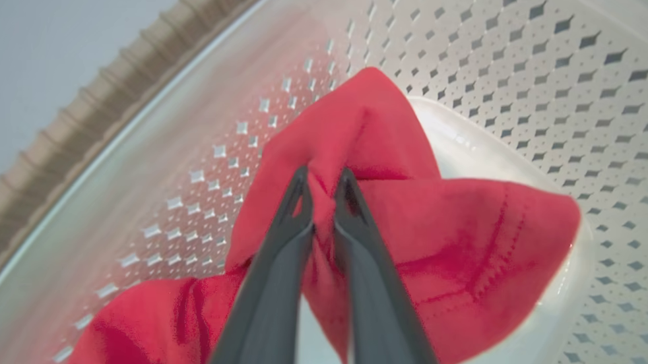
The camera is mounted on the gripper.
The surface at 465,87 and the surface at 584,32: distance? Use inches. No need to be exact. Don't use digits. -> three inches
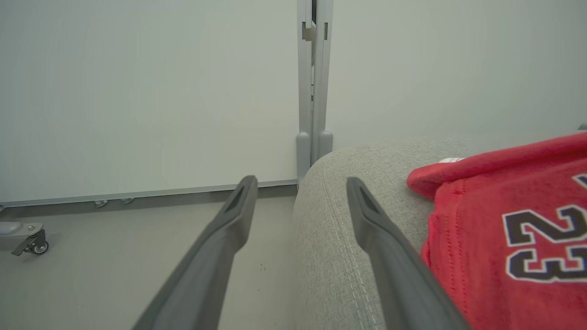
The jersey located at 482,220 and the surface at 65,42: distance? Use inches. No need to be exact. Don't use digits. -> thirty inches
